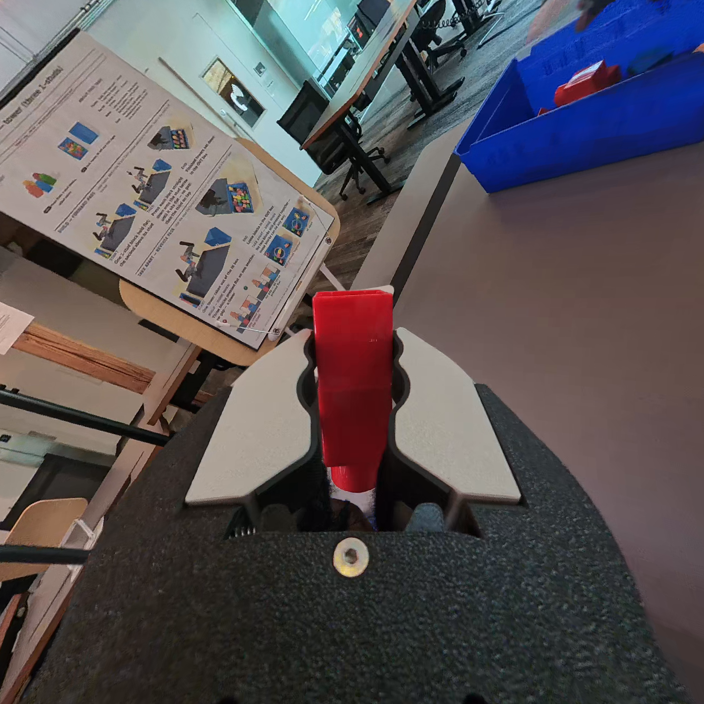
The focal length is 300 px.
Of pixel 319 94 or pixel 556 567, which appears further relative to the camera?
pixel 319 94

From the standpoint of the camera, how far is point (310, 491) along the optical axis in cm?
7.7

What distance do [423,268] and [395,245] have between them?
15.7 centimetres

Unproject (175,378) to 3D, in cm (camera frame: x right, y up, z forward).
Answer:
(-88.3, -13.3, 147.7)

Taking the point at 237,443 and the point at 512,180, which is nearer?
the point at 237,443

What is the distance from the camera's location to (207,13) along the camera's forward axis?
401.5 cm

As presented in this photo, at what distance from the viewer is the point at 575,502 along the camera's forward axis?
0.200 feet

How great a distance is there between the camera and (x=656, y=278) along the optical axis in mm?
289

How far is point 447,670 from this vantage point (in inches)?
1.52

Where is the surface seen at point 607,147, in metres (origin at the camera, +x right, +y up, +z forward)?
(0.320, 0.256, 0.370)

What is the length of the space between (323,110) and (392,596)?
3453 millimetres

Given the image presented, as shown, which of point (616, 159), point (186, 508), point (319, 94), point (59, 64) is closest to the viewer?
point (186, 508)

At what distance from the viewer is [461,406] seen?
0.085 meters

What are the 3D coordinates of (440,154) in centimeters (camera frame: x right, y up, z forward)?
(22.5, 50.2, 75.3)

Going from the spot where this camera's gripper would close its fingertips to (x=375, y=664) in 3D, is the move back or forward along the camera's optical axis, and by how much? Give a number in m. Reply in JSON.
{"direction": "back", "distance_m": 0.105}

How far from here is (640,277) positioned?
29.9 cm

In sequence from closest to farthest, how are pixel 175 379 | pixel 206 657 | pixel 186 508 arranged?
pixel 206 657 → pixel 186 508 → pixel 175 379

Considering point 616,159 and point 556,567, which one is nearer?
point 556,567

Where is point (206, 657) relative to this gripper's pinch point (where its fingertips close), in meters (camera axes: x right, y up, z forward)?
(-0.020, -0.050, -0.104)

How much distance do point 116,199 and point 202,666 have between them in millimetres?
561

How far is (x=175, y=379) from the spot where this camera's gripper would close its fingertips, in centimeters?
160.2

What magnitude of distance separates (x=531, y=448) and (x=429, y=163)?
0.886m

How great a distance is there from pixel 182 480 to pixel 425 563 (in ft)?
0.175

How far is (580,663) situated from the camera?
3.9 centimetres

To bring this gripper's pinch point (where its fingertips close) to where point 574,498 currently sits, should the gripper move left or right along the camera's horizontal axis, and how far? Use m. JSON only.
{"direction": "right", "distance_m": 0.046}

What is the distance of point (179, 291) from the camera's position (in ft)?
1.460

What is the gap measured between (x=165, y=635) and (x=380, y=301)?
10.1 cm
